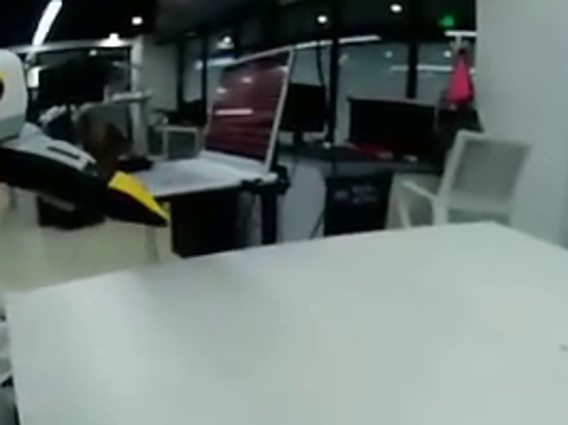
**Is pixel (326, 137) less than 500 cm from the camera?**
yes

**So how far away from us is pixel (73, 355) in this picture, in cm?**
39.4 cm, roughly.

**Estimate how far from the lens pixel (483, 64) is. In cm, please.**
Around 216.9 cm.

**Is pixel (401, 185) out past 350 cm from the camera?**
no

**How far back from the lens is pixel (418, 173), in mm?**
2136 mm from the camera.

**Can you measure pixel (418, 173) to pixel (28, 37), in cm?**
Straight line: 427.3 cm.

